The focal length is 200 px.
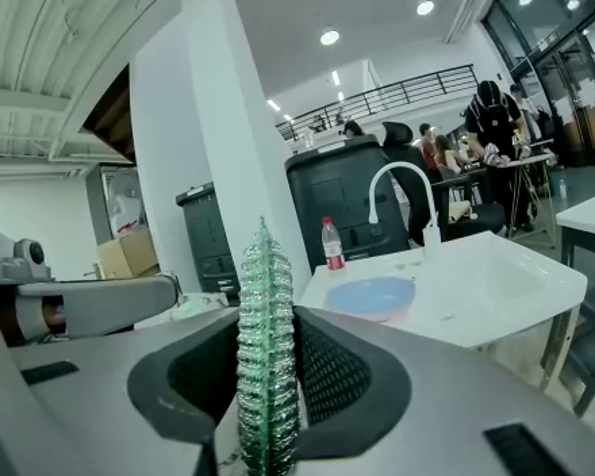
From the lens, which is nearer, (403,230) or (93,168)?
(403,230)

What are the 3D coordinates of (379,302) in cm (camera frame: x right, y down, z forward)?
(23.3, 18.5, 57.0)

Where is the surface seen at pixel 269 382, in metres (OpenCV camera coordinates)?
(-0.009, 0.056, 0.072)

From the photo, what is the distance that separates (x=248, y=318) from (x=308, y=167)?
101.1 centimetres

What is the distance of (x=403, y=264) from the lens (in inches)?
28.19

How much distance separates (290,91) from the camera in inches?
221.43

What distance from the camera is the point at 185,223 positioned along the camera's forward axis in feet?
3.939

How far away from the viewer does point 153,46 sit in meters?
0.947

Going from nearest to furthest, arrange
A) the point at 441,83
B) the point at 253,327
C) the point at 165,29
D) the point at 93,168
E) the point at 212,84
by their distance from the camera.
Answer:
the point at 253,327 < the point at 212,84 < the point at 165,29 < the point at 93,168 < the point at 441,83

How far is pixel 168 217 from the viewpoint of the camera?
1243 mm

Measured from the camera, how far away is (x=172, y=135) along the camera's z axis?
46.16 inches

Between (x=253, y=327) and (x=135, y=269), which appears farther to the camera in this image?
(x=135, y=269)

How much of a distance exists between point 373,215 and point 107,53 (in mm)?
2225

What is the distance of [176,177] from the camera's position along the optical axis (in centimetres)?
129.5

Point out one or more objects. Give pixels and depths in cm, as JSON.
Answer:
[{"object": "green scrubber", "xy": [265, 321], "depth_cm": 7.5}]

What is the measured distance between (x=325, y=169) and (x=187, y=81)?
3.880ft

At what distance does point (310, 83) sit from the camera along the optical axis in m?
5.472

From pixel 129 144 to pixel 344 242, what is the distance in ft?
9.724
